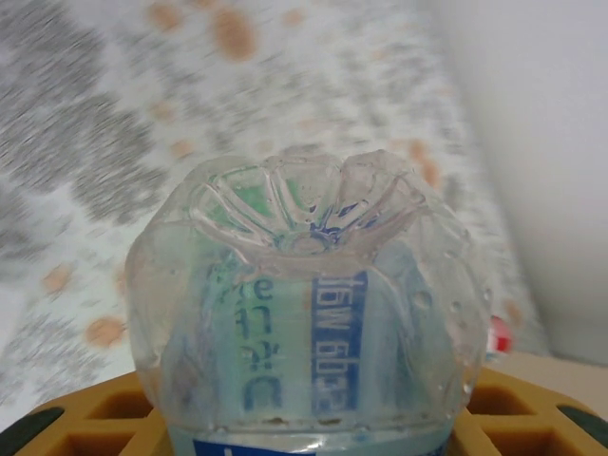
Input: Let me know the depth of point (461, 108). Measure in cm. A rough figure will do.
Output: About 52 cm.
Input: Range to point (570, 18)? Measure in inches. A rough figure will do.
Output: Roughly 17 in from the viewpoint.
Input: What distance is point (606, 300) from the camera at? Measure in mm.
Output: It's 664 mm away.
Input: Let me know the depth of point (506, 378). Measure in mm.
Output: Looks like 72 mm.
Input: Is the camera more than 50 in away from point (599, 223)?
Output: No
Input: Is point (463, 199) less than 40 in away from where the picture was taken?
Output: Yes
